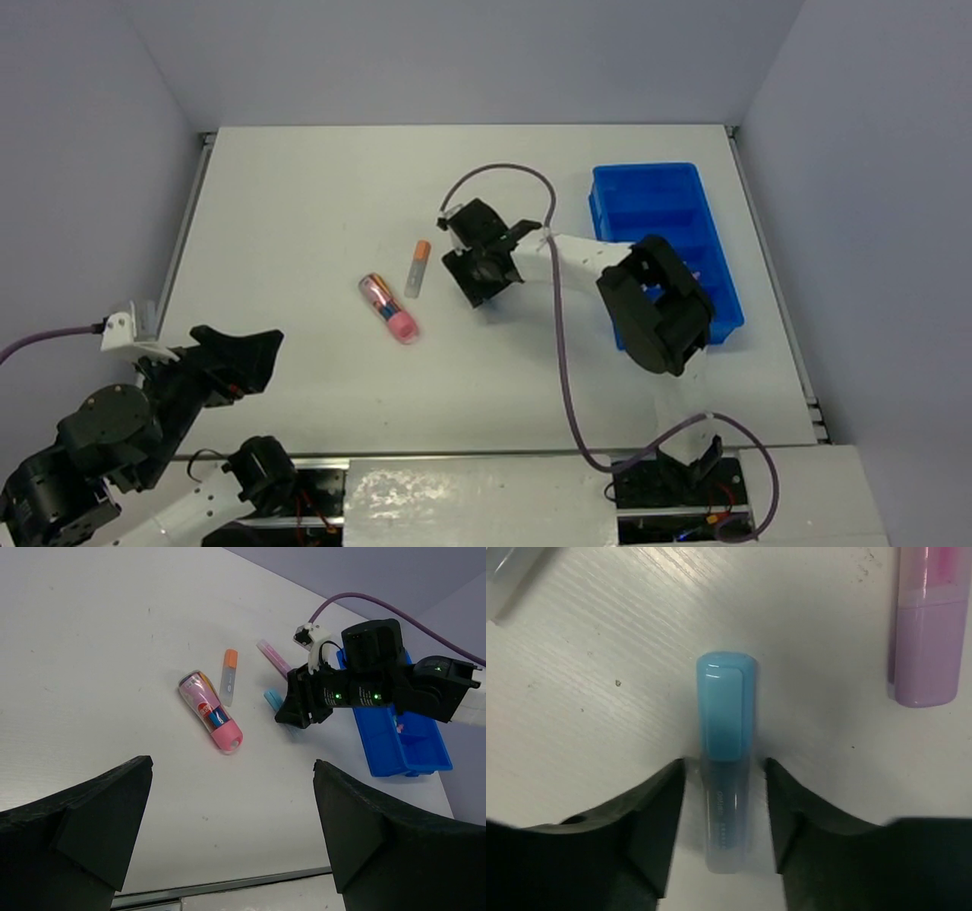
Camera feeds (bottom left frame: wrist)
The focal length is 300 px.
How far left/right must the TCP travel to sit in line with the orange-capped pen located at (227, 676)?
left: 2.3 cm

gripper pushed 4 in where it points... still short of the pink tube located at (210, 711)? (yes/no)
yes

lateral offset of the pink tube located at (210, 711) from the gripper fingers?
left: 4.5 cm

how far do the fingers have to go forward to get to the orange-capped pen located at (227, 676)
33.0 cm

